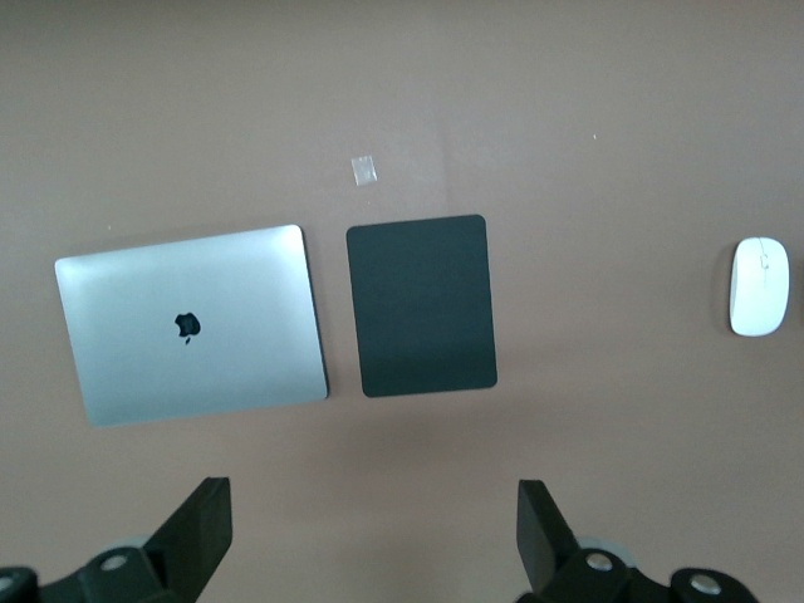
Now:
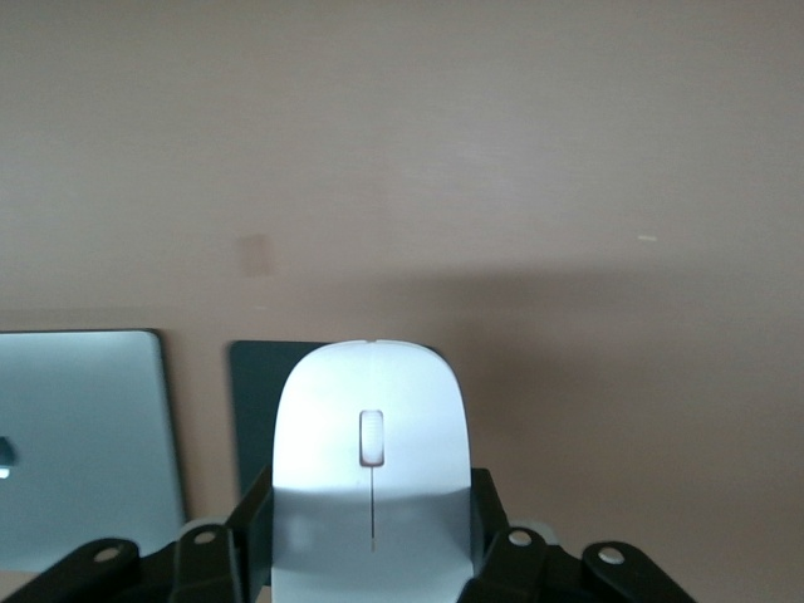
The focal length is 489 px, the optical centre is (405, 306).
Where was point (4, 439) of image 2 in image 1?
[191, 314]
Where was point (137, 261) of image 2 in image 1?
[285, 181]
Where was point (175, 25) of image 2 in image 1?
[309, 32]
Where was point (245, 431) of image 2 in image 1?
[362, 286]
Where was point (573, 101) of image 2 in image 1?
[547, 62]
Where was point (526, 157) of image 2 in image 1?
[525, 95]
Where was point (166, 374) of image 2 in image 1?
[306, 255]
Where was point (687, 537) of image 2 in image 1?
[641, 311]
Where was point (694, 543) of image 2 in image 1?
[644, 315]
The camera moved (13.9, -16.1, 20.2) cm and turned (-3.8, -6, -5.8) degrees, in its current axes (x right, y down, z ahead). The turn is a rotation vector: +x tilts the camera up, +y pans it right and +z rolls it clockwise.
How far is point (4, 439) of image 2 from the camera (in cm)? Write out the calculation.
Same point in image 1: (191, 314)
Lens distortion: small
With the camera's turn undone = (191, 314) rotated by (3.8, 6, 5.8) degrees = (251, 264)
Disparity in x = 251 - 4 = 247 px
Pixels from centre = 251 - 405 = -154 px
Depth = (focal length × move right - pixels from centre × move ahead) / disparity = (489 × 13.9 - (-154) × 20.2) / 247 = (6797.1 - (-3110.8)) / 247 = 9907.9 / 247 = 40.1 cm
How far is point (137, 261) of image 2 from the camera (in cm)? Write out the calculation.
Same point in image 1: (285, 181)
Lens distortion: small
With the camera's turn undone = (285, 181) rotated by (3.8, 6, 5.8) degrees = (351, 140)
Disparity in x = 351 - 137 = 214 px
Pixels from centre = 351 - 405 = -54 px
Depth = (focal length × move right - pixels from centre × move ahead) / disparity = (489 × 13.9 - (-54) × 20.2) / 214 = (6797.1 - (-1090.8)) / 214 = 7887.9 / 214 = 36.9 cm
